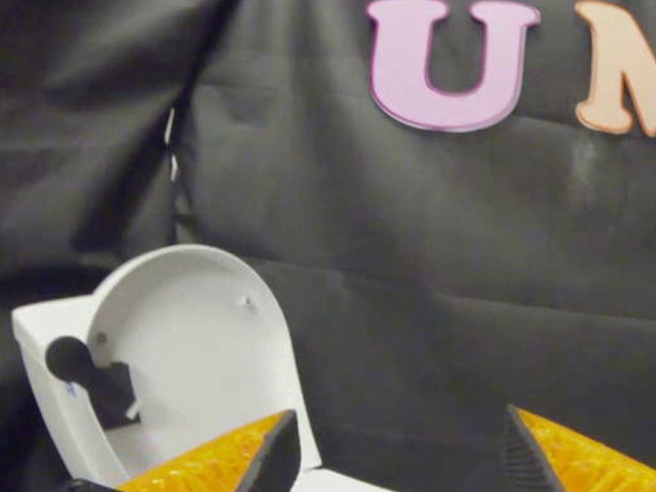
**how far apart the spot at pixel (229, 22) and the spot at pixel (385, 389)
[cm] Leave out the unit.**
90

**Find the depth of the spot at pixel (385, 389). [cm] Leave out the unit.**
73

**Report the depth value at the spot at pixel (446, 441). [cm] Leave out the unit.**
70

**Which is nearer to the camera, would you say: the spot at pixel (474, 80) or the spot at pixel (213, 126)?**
spot at pixel (474, 80)

